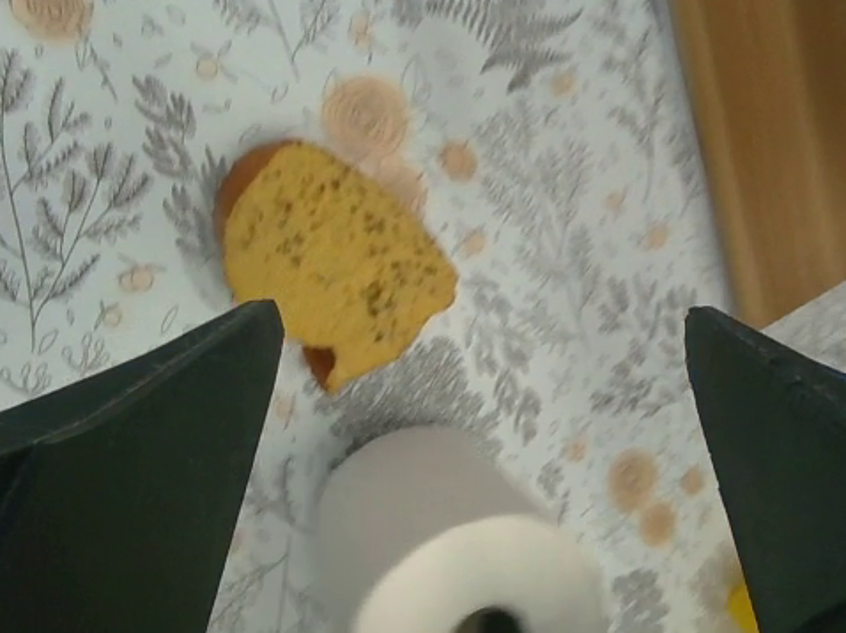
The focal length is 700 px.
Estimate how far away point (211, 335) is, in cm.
12.0
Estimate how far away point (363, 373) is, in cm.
33.0
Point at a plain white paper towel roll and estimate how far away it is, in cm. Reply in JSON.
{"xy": [432, 541], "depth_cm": 25.7}
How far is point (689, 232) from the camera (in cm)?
45.7
